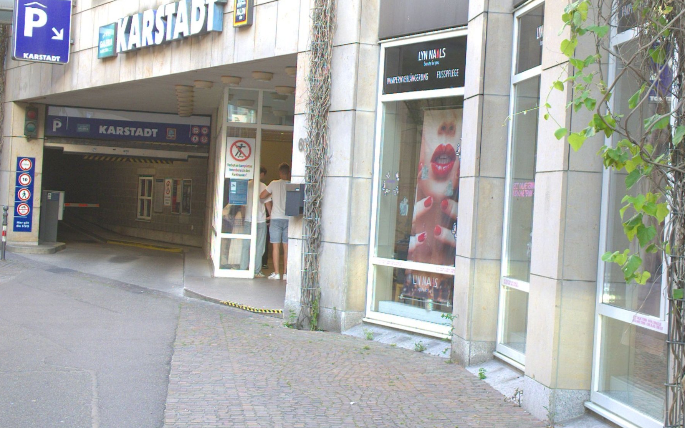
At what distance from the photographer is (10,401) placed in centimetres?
970

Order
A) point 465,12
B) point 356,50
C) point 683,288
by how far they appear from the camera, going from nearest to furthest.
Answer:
point 683,288, point 465,12, point 356,50

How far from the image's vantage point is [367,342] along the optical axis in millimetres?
14048

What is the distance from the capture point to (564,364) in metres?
8.96

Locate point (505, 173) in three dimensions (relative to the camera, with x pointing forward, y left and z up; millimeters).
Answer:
(11945, -1483, 368)

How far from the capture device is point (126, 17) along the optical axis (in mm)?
22314

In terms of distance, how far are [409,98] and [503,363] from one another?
3.63 meters

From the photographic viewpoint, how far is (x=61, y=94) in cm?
2565

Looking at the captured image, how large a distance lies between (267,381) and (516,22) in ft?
13.0

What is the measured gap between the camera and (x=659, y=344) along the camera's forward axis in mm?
8399

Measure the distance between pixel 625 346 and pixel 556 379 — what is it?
52 cm

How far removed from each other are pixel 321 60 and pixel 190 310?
391 cm

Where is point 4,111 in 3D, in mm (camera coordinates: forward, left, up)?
(28859, 7409, 2237)

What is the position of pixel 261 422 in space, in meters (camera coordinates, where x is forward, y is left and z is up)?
(8.86, 0.55, -1.40)

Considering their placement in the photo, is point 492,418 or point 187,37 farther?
point 187,37

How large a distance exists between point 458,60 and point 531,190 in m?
2.12

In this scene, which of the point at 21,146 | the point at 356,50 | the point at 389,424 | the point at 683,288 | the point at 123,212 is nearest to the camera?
the point at 683,288

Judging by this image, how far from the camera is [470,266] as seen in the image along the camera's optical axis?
485 inches

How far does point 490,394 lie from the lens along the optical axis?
414 inches

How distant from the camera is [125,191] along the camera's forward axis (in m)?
37.8

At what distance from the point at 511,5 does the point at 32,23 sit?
46.0ft

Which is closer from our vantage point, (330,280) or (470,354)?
(470,354)
